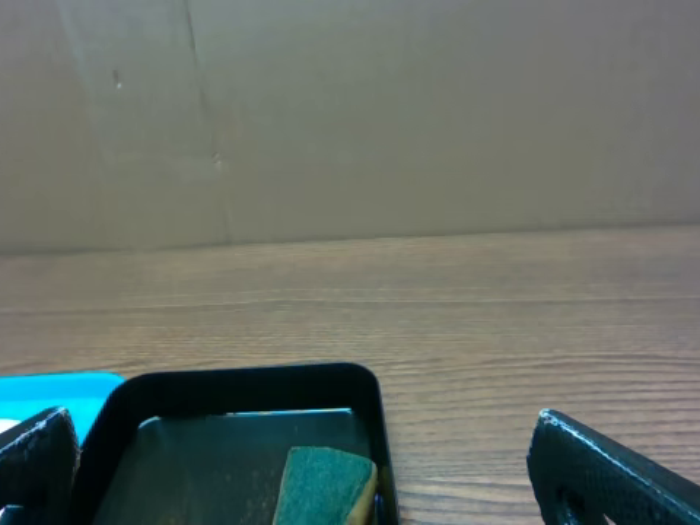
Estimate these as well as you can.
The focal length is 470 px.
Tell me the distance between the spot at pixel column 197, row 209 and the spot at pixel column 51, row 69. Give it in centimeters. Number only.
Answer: 23.5
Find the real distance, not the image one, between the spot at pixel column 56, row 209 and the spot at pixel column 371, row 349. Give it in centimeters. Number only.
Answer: 48.4
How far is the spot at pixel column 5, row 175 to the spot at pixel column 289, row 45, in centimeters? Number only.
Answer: 42.0
